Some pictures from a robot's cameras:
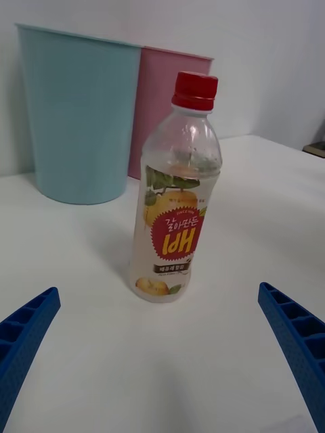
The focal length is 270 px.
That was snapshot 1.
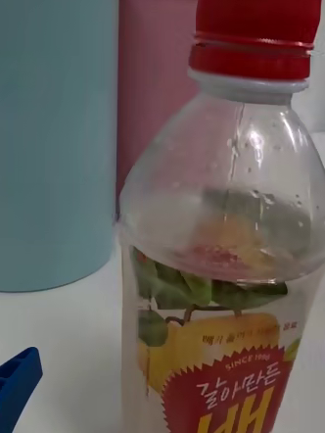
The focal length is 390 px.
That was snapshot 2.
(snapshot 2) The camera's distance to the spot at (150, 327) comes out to 11.7 cm.
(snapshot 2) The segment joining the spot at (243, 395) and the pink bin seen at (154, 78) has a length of 29.3 cm.
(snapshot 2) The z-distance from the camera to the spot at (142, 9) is 32.6 cm.
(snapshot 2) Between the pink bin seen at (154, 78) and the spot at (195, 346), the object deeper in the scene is the pink bin seen at (154, 78).
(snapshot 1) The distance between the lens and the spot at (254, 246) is 38.5 cm.
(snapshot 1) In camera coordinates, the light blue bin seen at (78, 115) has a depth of 34.3 cm.
